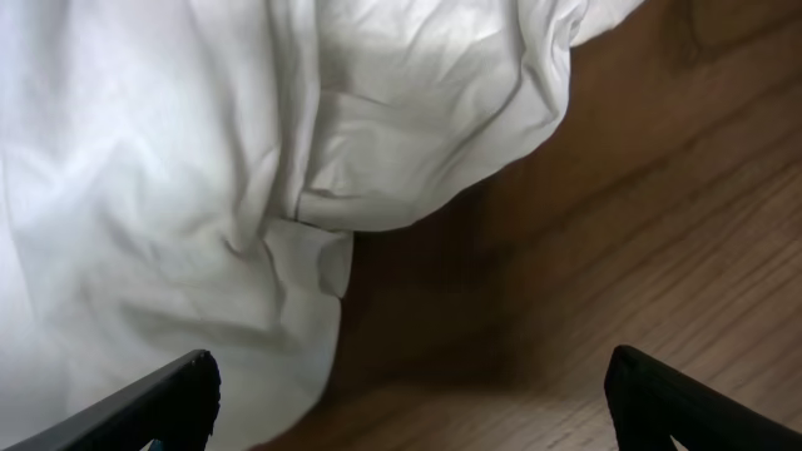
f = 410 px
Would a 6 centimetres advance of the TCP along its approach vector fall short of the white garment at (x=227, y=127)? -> yes
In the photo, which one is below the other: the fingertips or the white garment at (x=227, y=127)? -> the fingertips
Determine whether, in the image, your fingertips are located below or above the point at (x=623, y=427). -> above
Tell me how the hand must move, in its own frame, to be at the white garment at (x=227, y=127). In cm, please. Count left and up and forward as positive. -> (+7.3, +3.5, +9.9)
